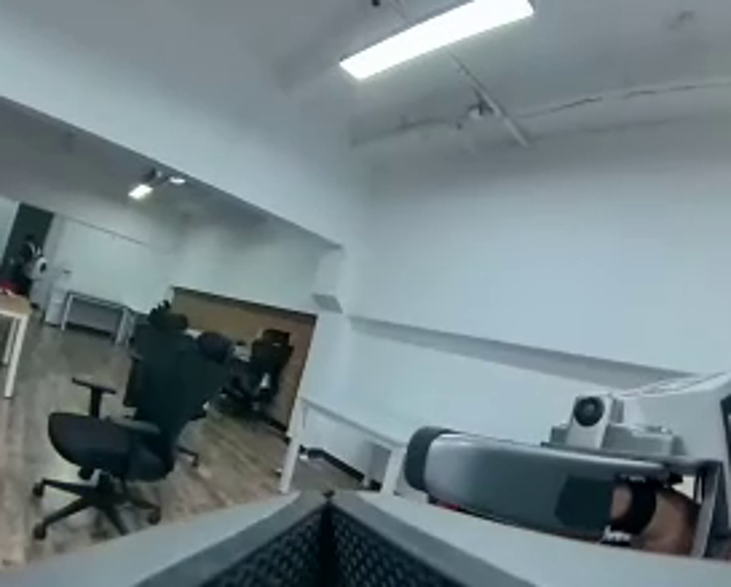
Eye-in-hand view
The photo places the point at x=220, y=234 at a depth of 20.2 ft.
The actual distance between the point at x=220, y=234 and the point at x=485, y=197 is close to 14.5 ft.
In camera coordinates, the point at x=657, y=218 has a depth of 7.5 ft.
From the camera, the point at x=153, y=234 is more distant than the point at x=105, y=475 by 13.3 ft.
For the point at x=202, y=255 versus the point at x=485, y=197, the deeper object is the point at x=202, y=255.
The point at x=143, y=84 has a depth from the camera of 8.4 ft.
